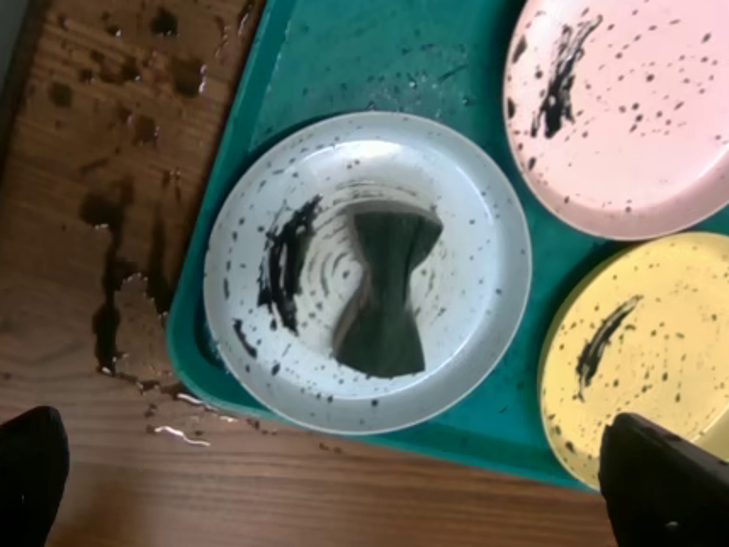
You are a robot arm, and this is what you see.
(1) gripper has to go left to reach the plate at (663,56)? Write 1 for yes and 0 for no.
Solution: 0
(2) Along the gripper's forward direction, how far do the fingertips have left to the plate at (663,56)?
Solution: About 0.259 m, forward only.
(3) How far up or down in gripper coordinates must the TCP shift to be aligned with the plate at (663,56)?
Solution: Move 0.030 m up.
